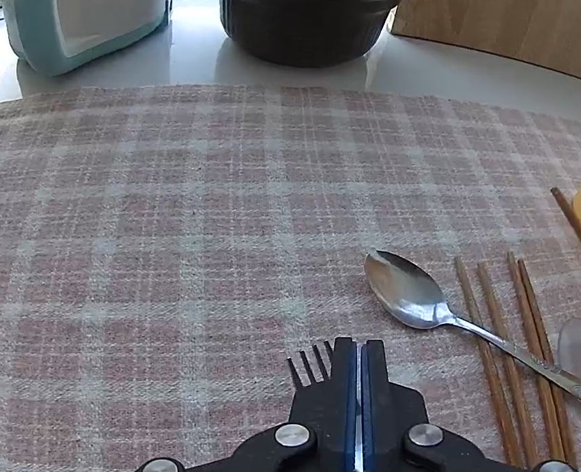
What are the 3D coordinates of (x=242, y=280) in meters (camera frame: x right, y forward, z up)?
(-0.024, 0.207, -0.022)

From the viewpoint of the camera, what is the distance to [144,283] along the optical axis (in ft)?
0.653

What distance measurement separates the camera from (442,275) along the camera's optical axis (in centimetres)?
22.2

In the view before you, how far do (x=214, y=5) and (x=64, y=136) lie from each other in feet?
0.798

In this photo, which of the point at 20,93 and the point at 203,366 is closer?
the point at 203,366

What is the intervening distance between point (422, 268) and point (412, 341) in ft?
0.152

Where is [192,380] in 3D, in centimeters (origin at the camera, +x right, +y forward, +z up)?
(-4.4, 17.4, -6.2)

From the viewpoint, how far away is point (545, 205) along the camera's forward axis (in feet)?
0.889

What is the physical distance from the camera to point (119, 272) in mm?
201

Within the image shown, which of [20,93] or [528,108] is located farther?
[528,108]

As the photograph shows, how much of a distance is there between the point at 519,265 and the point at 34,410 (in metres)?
0.276

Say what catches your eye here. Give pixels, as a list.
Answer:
- fork [316, 369]

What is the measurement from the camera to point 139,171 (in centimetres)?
24.3

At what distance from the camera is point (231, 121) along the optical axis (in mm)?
279

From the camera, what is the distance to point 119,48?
1.069 ft

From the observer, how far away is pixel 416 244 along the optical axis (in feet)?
0.763

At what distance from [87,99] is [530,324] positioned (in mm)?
335
